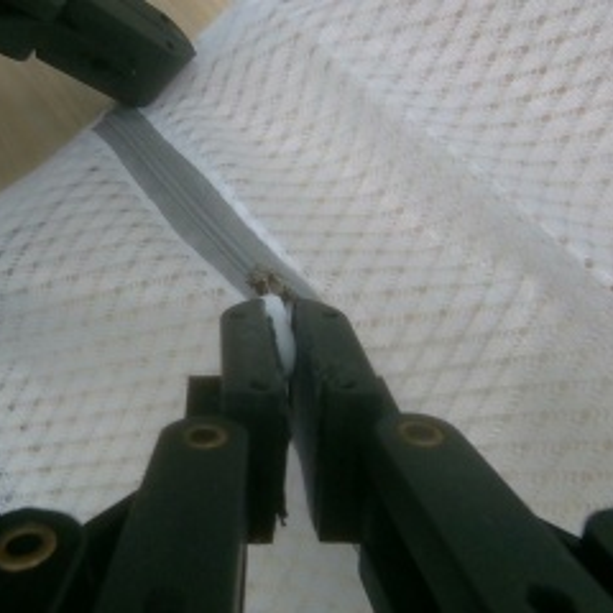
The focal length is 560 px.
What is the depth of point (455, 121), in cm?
14.8
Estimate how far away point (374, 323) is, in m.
0.144
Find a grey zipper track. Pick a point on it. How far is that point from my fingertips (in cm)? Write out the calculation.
Where the fingertips would meet: pixel (270, 338), depth ≈ 11.2 cm
Grey zipper track: pixel (197, 213), depth ≈ 16.3 cm
Ahead = object depth − fingertip depth = 16.3 − 11.2 = 5.1 cm
Right of the fingertips ≈ -1.7 cm
Down from the fingertips ≈ -3.4 cm
Total distance = √(ahead² + right² + down²) = √(5.1² + (-1.7)² + (-3.4)²) = 6.4 cm
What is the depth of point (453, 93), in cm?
15.0
